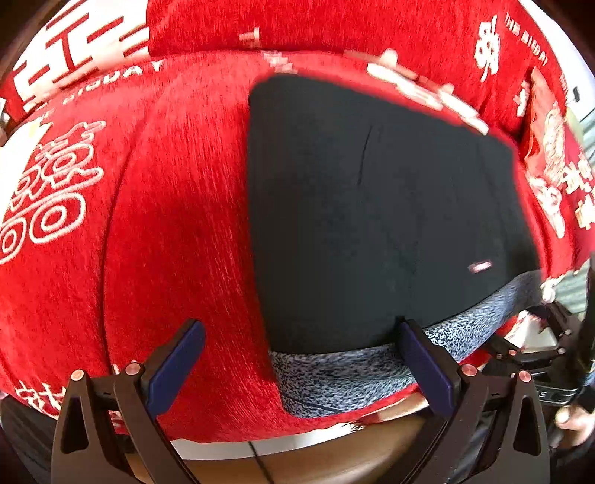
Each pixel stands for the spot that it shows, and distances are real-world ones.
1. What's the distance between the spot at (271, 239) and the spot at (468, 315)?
About 13.3 cm
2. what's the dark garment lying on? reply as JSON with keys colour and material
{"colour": "red", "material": "plush fabric"}
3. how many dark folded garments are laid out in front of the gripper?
There is one dark folded garment.
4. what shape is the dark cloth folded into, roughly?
It's folded into a rough rectangle with rounded corners.
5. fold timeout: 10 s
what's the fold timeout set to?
10 s
